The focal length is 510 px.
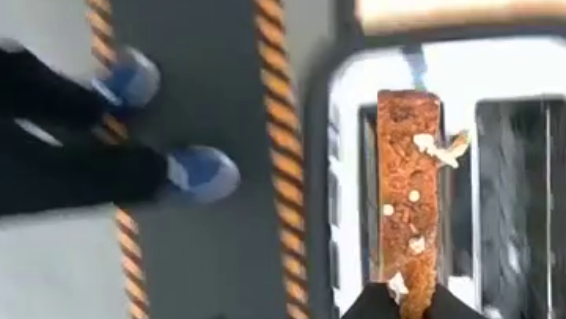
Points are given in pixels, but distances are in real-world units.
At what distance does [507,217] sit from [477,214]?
11mm

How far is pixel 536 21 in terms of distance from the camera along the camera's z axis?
177 millimetres

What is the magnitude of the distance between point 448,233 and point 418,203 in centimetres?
9.8

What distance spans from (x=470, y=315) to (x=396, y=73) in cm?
12.2

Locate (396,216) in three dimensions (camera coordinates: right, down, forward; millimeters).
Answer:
(21, 10, 92)

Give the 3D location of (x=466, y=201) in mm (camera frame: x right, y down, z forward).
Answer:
(67, 15, 179)

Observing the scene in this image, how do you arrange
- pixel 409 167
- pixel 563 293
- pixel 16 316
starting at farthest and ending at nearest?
pixel 16 316
pixel 563 293
pixel 409 167

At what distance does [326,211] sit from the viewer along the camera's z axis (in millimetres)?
195

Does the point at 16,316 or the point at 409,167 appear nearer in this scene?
the point at 409,167

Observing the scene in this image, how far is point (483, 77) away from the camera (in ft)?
0.583

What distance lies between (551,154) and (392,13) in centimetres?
21.9

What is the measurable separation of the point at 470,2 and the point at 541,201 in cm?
21.9

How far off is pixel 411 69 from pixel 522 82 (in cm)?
4.0

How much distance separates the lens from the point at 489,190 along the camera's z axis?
0.579ft

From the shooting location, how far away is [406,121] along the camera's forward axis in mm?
94

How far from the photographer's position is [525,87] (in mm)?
174

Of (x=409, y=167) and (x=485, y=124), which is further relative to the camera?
(x=485, y=124)

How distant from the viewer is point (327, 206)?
0.195 meters

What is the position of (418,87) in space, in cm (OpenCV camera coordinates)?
(5.0, -2.6, 18.4)

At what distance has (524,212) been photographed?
17.3 cm

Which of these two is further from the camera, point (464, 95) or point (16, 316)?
point (16, 316)

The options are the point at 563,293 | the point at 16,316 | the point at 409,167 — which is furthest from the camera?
the point at 16,316

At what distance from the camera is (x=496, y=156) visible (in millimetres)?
176
